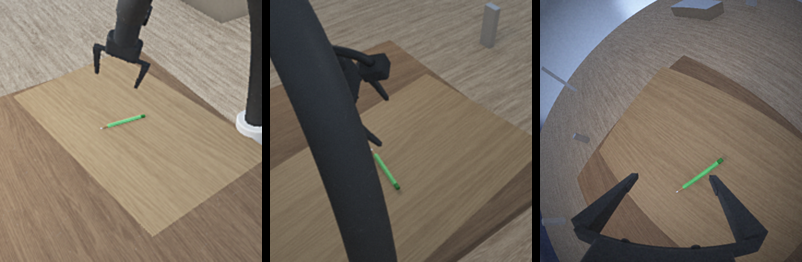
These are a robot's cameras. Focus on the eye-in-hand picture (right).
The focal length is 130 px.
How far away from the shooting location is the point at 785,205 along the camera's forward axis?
0.539ft

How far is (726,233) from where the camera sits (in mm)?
197

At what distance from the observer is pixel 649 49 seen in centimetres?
173.2

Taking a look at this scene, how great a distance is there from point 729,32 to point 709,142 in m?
1.766

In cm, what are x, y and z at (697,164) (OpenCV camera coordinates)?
(5.5, 6.9, 26.7)

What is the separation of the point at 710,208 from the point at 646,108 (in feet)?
0.974

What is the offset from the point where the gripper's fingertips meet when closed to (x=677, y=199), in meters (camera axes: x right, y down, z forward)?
(0.010, 0.091, 0.106)

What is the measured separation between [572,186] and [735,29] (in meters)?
3.221

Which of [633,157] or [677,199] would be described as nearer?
[677,199]

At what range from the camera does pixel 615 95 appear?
1.658 metres

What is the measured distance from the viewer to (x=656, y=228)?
0.255 metres

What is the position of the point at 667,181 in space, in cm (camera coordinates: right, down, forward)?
(-0.9, 11.1, 28.1)

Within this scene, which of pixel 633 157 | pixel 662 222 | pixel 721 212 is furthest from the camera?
pixel 633 157

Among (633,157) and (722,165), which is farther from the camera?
(633,157)

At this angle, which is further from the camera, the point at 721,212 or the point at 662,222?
the point at 662,222

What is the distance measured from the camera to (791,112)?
778 mm

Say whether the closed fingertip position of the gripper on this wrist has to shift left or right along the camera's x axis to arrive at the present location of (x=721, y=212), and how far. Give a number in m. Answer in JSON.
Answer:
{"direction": "right", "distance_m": 0.095}

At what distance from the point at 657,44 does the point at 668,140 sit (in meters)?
1.928

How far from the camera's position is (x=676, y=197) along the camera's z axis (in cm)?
26.2

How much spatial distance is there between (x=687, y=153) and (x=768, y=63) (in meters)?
1.380

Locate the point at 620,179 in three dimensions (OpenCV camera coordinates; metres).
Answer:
(-0.138, 0.132, 0.331)

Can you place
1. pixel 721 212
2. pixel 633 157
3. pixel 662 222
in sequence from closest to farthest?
pixel 721 212, pixel 662 222, pixel 633 157

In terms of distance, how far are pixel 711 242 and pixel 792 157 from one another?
0.245 meters

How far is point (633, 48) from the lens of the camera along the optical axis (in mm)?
1947

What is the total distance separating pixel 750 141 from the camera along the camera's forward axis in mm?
237

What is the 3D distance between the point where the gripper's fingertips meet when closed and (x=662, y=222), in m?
0.183
